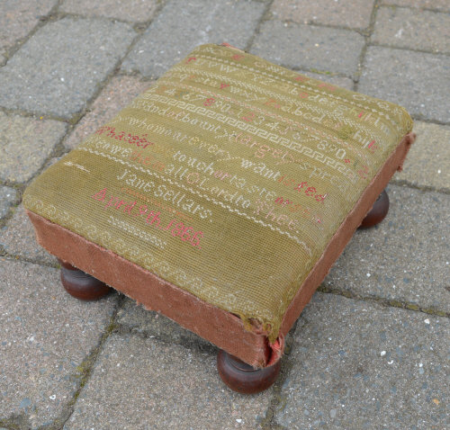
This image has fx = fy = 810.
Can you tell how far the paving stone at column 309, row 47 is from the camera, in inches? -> The depth is 48.3 in.
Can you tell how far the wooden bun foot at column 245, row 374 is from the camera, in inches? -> The depth is 30.4 in.
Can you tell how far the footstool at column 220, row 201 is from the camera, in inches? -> The depth is 29.1 in.
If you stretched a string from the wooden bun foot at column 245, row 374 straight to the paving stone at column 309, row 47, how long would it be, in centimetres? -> 61.9 cm
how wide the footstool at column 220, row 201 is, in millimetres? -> 307 mm or so.
